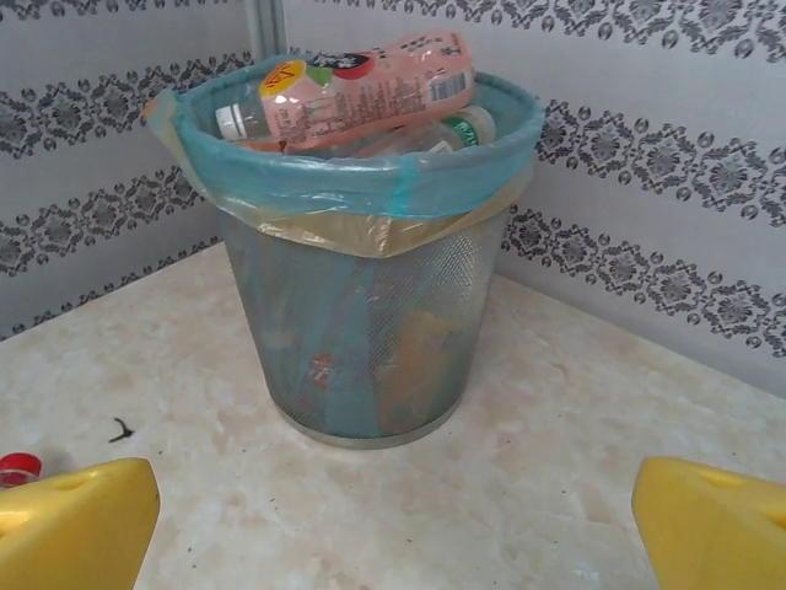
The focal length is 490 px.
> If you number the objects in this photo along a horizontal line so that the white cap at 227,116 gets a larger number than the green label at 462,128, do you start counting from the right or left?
right
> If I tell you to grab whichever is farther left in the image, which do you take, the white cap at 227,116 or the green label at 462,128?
the white cap
